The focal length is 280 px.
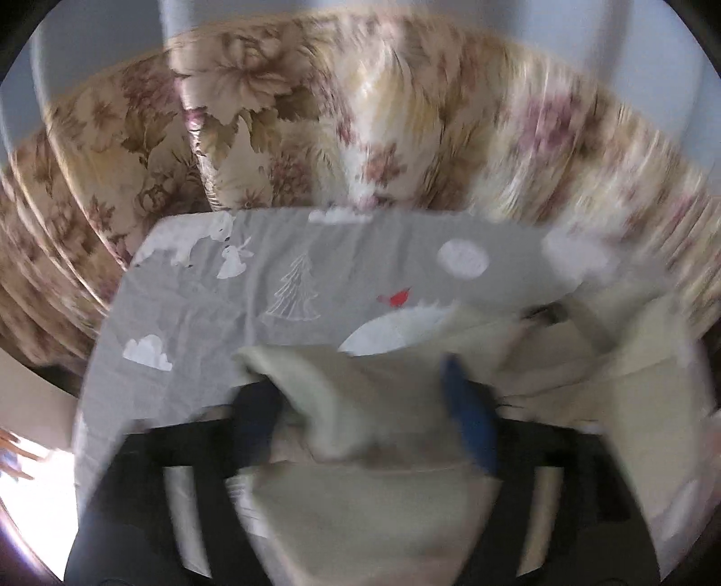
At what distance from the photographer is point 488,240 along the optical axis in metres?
0.324

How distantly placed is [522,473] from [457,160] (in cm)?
46.7

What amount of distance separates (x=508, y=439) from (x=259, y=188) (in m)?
0.395

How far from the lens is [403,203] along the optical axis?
1.168 ft

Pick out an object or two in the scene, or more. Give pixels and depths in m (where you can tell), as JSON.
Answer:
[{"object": "cream garment", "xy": [343, 397]}, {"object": "dark drawstring toggle", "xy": [545, 313]}, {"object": "tablecloth", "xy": [216, 316], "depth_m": 0.250}, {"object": "red bird", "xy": [399, 298], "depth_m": 0.270}]

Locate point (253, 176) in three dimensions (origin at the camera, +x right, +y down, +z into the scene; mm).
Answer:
(-145, -153, 337)

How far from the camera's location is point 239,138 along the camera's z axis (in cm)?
27.9

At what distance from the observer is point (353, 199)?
0.355m

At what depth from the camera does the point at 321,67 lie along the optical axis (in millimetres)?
259

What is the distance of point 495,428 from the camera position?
7.1 centimetres

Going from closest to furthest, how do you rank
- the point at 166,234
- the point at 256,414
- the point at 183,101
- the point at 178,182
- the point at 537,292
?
the point at 256,414 → the point at 183,101 → the point at 537,292 → the point at 166,234 → the point at 178,182

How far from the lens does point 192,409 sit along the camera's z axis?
0.195m

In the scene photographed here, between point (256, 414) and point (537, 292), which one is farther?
point (537, 292)

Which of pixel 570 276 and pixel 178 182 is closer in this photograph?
pixel 570 276

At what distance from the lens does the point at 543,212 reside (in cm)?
42.2

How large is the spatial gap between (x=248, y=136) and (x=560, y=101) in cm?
41.4

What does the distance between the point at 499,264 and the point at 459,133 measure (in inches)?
8.89

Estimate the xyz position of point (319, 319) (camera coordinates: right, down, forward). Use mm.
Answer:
(-37, 28, 253)
